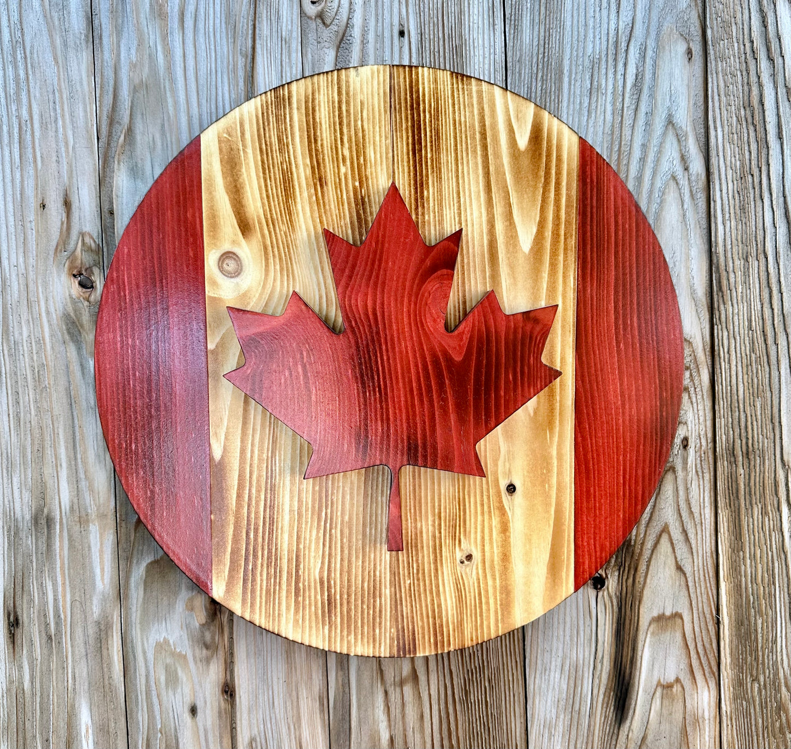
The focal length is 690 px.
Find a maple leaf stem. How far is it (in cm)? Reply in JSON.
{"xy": [394, 514], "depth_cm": 49.8}
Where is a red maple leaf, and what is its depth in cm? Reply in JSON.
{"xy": [393, 359], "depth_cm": 49.3}
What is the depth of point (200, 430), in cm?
49.8
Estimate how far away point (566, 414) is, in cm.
51.1
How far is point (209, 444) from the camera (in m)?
0.499
